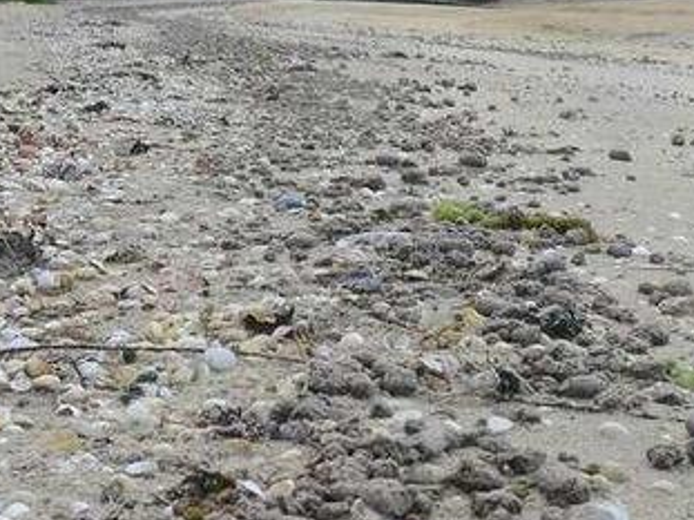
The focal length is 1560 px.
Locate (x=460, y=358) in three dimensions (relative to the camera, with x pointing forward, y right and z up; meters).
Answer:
(4.56, 0.33, -0.29)

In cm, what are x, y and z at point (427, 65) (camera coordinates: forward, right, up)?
(1715, 88, 212)

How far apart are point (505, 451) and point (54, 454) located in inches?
41.8

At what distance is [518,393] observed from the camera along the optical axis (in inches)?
168

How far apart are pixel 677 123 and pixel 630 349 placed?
6.80 meters

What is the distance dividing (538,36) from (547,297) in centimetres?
2688

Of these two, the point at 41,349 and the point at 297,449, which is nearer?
the point at 297,449

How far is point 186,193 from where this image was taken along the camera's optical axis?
293 inches

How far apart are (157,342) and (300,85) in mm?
8863

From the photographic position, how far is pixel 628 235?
6.62 meters

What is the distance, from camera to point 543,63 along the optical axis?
64.6ft

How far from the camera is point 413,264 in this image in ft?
19.0

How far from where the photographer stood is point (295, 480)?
3.53m

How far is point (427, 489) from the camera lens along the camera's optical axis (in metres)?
3.52

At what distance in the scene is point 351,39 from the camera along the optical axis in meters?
24.7

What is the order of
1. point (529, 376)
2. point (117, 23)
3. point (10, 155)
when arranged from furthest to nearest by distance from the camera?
1. point (117, 23)
2. point (10, 155)
3. point (529, 376)

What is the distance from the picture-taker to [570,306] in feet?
16.5

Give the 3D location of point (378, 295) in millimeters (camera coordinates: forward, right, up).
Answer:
(5321, 108, -122)

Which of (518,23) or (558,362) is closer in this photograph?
(558,362)

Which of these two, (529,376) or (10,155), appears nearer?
(529,376)

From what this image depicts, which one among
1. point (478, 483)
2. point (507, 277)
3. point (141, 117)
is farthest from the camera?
point (141, 117)

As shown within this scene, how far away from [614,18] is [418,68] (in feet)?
108

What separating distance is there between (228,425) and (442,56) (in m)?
15.9
